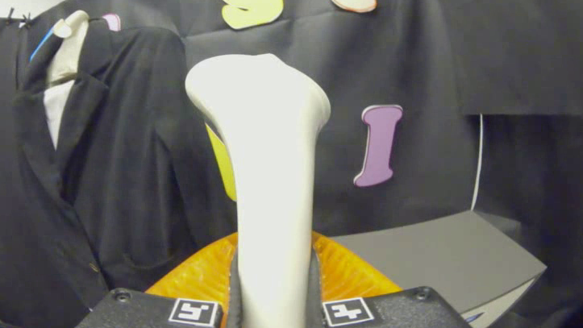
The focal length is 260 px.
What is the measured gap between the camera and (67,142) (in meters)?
0.269

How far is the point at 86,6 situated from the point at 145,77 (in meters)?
0.939

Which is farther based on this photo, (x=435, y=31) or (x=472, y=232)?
(x=435, y=31)

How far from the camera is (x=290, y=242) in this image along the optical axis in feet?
0.359

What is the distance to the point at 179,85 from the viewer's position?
0.301 meters

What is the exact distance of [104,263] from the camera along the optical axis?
308mm

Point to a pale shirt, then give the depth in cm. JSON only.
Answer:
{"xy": [64, 69], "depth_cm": 28.5}

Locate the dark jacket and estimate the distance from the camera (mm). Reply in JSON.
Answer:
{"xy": [109, 157], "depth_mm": 290}

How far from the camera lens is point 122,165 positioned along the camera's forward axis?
29.2 cm

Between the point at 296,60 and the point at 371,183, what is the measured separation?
1.591 feet

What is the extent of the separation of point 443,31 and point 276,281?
2.999 ft

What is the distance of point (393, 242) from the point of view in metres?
0.488

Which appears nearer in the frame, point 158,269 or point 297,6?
point 158,269

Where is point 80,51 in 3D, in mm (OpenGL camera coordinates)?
(-339, 197, -284)

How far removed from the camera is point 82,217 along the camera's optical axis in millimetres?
299

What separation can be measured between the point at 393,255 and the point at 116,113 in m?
0.524

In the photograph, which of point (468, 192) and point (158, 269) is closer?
point (158, 269)

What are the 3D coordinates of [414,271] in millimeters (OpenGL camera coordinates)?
(211, -217, -383)

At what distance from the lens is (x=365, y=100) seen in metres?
0.733

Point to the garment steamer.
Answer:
(270, 157)
